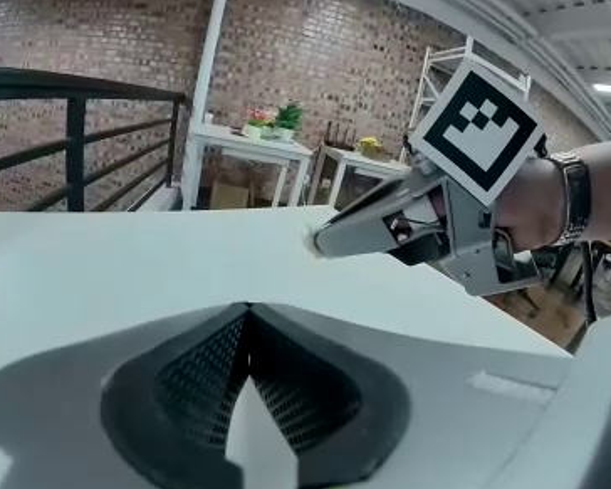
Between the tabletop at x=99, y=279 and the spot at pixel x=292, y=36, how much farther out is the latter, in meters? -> 1.65 metres
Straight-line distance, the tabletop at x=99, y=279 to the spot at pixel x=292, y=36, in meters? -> 2.57 metres
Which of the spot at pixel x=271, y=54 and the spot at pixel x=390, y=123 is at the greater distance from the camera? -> the spot at pixel x=390, y=123
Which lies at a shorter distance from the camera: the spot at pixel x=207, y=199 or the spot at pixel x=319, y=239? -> the spot at pixel x=319, y=239
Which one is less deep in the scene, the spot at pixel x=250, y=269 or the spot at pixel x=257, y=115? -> the spot at pixel x=250, y=269
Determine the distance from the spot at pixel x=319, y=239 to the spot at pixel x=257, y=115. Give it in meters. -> 1.50 metres
